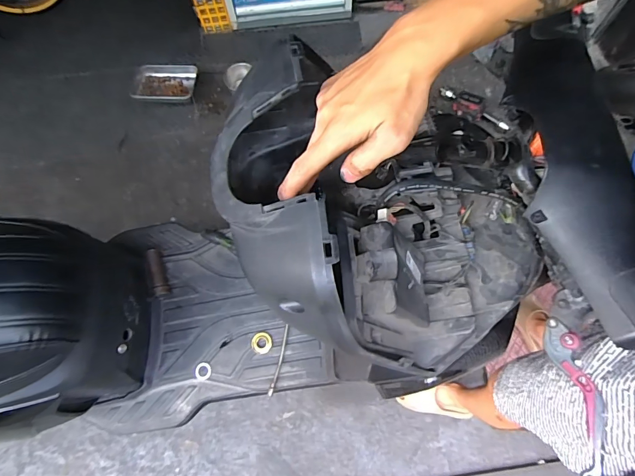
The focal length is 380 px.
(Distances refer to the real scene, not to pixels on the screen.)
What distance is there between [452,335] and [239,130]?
12.07 inches

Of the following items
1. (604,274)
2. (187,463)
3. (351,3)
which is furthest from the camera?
(351,3)

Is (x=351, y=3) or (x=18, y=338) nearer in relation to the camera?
(x=18, y=338)

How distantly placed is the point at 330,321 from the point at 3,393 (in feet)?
2.028

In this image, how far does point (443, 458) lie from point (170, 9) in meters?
1.943

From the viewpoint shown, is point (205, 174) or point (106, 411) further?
point (205, 174)

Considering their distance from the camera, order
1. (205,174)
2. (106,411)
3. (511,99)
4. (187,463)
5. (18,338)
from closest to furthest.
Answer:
(511,99), (18,338), (106,411), (187,463), (205,174)

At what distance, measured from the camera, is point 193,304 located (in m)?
0.895

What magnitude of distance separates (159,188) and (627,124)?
69.56 inches

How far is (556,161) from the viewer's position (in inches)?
14.99

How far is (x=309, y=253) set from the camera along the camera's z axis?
273mm

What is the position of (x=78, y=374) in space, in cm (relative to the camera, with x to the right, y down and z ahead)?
(-41.6, 23.7, 65.1)

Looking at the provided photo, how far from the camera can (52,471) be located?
1.212m

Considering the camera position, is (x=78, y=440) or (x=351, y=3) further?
(x=351, y=3)

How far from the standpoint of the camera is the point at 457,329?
40.6cm

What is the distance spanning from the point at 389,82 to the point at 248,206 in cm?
14.9

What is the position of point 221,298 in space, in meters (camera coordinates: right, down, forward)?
(-0.227, 0.142, 0.883)

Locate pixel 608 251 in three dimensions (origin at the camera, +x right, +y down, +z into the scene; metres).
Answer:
(0.278, 0.013, 0.358)

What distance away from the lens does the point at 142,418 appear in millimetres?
858

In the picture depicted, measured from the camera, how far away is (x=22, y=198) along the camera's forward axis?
1390 mm

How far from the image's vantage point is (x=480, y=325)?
42.6 centimetres

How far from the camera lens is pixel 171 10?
159.9cm

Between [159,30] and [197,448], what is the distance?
63.39 inches
